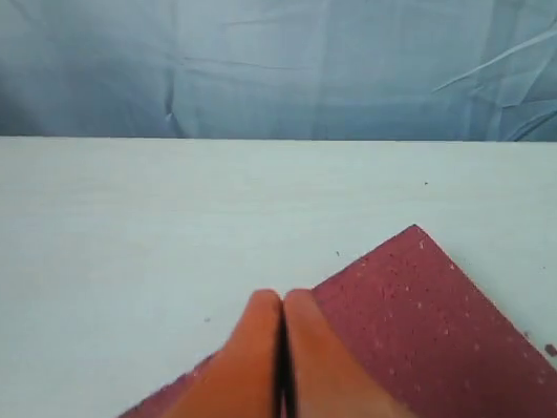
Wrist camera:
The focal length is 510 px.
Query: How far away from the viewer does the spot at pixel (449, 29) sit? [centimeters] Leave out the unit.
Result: 33.2
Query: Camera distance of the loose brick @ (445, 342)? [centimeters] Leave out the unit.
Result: 23.3
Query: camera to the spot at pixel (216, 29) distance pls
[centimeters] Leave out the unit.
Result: 33.5
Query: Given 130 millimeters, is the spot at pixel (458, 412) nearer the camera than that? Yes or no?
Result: No
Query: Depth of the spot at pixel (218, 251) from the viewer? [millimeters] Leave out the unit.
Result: 311
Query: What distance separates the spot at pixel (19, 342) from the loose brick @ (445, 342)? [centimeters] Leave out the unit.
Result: 21.4
